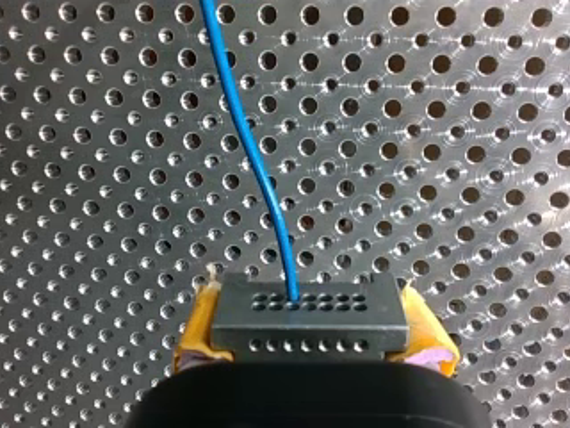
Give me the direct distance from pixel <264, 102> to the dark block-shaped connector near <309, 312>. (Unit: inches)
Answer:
approximately 6.7 in
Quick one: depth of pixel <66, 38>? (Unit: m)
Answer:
approximately 0.275 m
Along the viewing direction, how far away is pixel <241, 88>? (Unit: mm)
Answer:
approximately 265 mm
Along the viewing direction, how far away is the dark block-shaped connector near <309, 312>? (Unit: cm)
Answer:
approximately 11.5 cm
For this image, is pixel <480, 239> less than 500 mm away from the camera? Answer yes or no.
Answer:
yes
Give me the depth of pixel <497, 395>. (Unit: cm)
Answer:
approximately 28.9 cm
